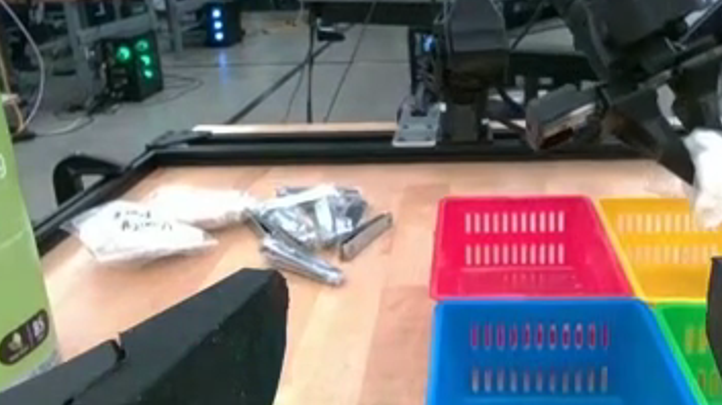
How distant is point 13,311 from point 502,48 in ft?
1.694

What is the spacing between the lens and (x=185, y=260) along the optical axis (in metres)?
0.594

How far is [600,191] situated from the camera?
67.1 centimetres

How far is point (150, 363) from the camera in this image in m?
0.073

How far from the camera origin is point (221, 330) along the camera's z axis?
0.083 m

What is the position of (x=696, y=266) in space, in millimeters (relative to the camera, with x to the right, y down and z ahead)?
(269, 52, 508)

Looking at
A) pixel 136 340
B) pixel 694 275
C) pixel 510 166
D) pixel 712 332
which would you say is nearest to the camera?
pixel 136 340

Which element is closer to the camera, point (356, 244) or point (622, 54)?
point (622, 54)

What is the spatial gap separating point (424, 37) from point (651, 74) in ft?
1.180

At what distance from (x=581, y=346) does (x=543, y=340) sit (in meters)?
0.022

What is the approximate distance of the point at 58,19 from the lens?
13.446 ft

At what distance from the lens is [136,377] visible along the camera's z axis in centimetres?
7.0

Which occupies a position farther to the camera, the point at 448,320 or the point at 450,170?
the point at 450,170

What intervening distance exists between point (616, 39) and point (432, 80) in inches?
15.11

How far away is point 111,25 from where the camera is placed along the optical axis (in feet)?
13.440

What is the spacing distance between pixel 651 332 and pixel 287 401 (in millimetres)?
215

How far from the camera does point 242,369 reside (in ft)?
0.295

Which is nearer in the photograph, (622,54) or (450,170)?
(622,54)

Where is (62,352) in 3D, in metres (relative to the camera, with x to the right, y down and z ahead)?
(-0.201, 0.101, 0.479)

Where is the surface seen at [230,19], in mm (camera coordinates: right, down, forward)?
(-946, -1343, 4902)

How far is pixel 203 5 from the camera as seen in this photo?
4.839m

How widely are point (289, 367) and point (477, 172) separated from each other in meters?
0.383

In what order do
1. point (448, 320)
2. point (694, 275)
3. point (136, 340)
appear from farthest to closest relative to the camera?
1. point (694, 275)
2. point (448, 320)
3. point (136, 340)
